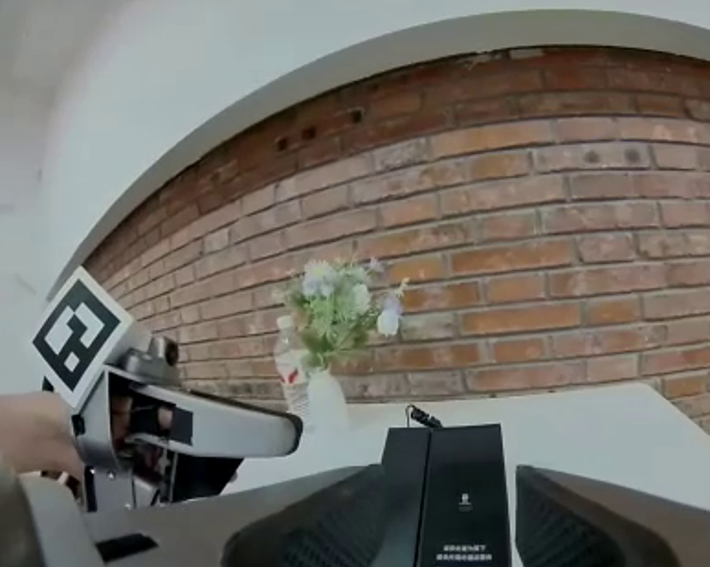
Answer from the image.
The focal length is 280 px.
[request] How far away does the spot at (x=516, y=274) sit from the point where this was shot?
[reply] 45.2 centimeters
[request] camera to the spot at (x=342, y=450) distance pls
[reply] 43.1 centimeters
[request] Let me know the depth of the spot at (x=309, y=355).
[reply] 45.8 centimeters
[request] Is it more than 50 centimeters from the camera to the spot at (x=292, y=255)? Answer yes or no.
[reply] Yes
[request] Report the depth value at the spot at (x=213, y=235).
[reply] 80.9 centimeters
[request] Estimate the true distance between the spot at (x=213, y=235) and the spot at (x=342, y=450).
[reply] 67.5 centimeters
